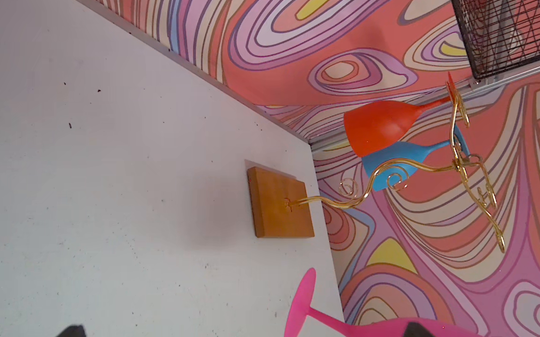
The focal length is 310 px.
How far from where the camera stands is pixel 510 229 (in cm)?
71.8

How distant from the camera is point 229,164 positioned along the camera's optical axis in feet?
1.785

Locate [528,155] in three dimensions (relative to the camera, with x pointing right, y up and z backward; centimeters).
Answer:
(54.6, 2.6, -73.0)

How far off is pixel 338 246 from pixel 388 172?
14.30 inches

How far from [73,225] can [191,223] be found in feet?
0.535

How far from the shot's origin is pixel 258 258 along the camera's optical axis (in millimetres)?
544

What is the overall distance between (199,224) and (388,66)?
523mm

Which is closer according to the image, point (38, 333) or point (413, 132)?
point (38, 333)

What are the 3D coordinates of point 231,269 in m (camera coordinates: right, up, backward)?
(-0.060, -0.144, -0.476)

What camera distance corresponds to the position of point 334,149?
96.8 centimetres

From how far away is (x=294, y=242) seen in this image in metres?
0.676

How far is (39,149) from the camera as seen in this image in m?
0.280

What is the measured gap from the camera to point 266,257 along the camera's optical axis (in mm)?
566

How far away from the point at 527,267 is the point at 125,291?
768mm

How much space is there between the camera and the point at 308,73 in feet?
2.199

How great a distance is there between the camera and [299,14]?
1.715 ft

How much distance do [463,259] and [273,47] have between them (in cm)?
60.2

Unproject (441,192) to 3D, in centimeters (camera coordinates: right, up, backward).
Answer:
(40.4, -5.4, -79.7)

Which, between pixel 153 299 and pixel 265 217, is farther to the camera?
pixel 265 217

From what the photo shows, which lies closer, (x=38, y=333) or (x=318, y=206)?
(x=38, y=333)

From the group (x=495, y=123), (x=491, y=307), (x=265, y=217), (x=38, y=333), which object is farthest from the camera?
(x=495, y=123)

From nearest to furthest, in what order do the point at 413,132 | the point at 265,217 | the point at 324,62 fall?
the point at 265,217
the point at 324,62
the point at 413,132

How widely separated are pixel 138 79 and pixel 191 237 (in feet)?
0.711
